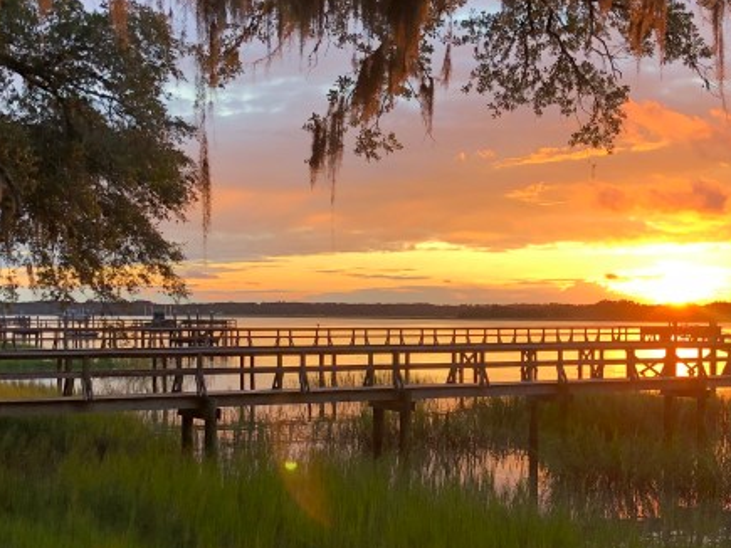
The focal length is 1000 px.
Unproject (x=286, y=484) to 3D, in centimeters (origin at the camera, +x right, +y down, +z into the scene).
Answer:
(-96, 259, 1228)

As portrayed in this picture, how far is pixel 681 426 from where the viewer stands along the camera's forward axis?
72.5 ft

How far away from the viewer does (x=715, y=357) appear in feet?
77.8

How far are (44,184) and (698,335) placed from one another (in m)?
17.6

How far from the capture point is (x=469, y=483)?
43.2ft

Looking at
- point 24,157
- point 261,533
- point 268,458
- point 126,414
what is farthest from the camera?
point 126,414

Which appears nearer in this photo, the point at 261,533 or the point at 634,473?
the point at 261,533

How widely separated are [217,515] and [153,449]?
558cm

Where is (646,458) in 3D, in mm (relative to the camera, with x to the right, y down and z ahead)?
(4985, 3260, 17196)

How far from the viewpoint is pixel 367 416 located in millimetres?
27097

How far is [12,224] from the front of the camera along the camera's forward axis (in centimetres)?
1756

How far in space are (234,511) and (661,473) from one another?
29.1ft

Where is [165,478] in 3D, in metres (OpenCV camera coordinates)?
(-2.47, 2.56, 12.63)

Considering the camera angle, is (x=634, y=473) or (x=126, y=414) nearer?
(x=634, y=473)

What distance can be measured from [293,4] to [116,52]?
14.3 metres

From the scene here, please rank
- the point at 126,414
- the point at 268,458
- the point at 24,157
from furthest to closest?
the point at 126,414 → the point at 24,157 → the point at 268,458

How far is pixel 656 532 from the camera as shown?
433 inches

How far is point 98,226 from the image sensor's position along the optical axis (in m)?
19.3

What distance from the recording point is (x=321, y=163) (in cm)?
833

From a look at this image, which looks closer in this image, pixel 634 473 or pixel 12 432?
pixel 634 473

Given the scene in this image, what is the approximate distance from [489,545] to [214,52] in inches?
195

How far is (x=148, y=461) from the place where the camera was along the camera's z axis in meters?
14.1

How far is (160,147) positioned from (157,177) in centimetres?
70
